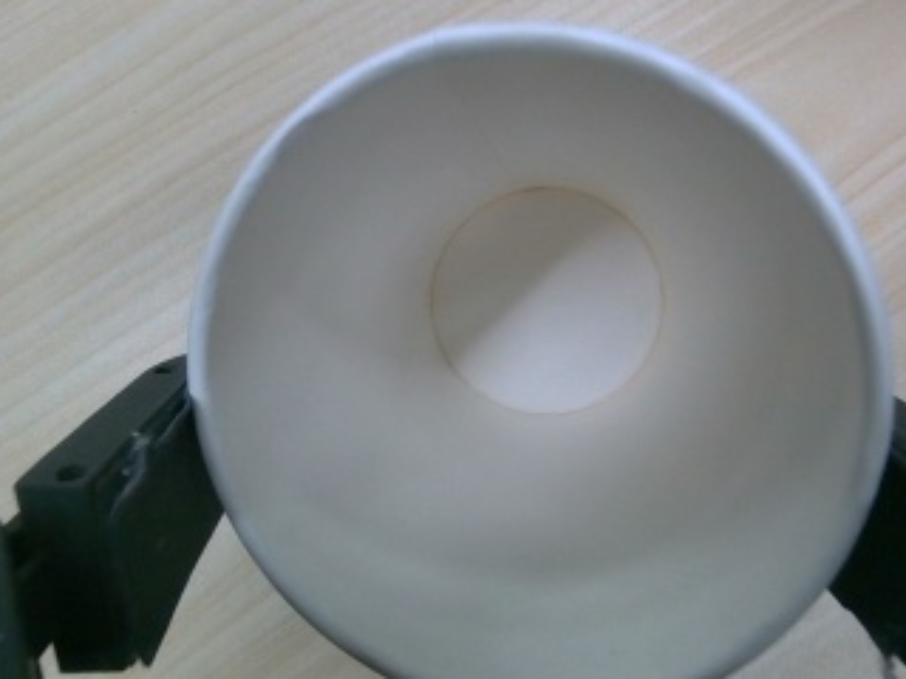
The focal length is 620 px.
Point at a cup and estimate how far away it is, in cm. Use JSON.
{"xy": [536, 352], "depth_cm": 14.1}
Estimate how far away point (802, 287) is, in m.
0.075
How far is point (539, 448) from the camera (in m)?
0.115
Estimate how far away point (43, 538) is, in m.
0.063
